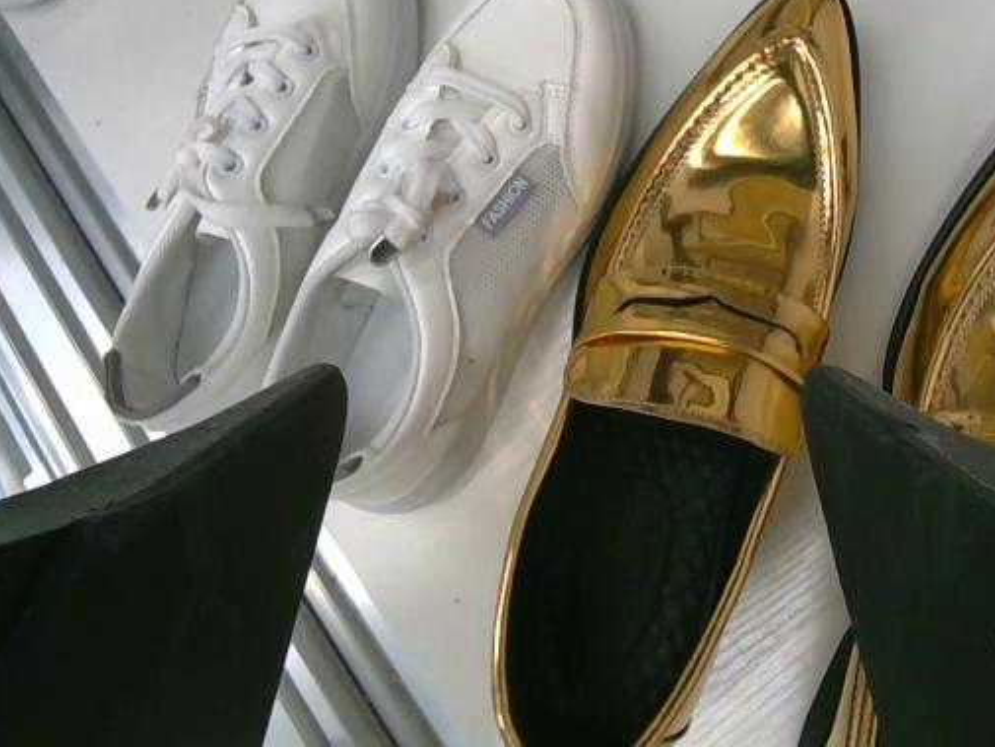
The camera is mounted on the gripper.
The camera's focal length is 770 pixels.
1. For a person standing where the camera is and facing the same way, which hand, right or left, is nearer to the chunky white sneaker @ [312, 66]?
left
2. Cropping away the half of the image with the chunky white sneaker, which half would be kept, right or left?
right
